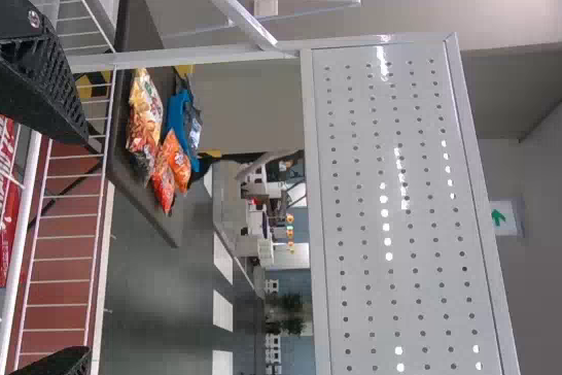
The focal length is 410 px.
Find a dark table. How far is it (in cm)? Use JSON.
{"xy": [137, 195], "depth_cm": 133.1}
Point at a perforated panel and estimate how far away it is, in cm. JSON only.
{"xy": [399, 257], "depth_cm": 42.5}
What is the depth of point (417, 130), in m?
0.463
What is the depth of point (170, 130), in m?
1.605
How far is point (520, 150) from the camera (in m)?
2.374
